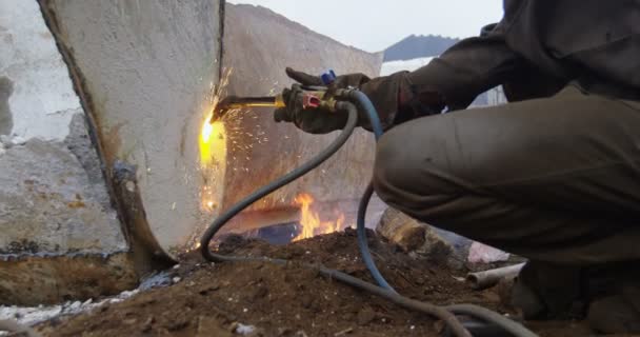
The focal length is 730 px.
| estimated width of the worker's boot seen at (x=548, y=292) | 0.10 m |
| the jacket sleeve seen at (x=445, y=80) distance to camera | 1.41 m |
